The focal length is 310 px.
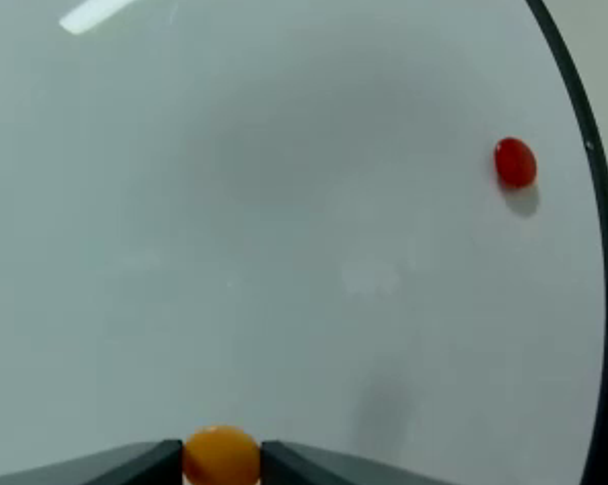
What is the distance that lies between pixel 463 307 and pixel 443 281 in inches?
0.75

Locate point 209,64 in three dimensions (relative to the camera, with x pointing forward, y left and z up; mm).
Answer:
(183, 54, 115)

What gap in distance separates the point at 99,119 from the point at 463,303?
0.248m

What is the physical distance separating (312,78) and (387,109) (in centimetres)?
4.7

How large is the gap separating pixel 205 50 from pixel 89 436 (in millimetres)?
265

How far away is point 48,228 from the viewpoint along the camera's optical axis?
15.9 cm

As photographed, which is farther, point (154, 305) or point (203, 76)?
point (203, 76)

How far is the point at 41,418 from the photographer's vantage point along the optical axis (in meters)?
0.137

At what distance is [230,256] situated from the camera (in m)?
0.164

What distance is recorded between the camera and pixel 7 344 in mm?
143

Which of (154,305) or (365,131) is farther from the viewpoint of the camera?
(365,131)

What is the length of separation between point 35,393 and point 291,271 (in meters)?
0.191

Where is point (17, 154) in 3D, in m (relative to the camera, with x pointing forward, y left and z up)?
(0.167, 0.203, 0.077)

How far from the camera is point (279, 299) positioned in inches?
6.36

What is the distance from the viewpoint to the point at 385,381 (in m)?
0.159

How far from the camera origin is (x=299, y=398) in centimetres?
15.4

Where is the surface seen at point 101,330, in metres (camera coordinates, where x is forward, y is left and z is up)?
(0.151, 0.118, -0.050)

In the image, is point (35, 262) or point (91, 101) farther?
point (91, 101)

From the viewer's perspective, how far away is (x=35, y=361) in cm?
14.4

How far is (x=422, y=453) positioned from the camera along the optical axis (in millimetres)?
153

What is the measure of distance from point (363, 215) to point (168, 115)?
12.9cm
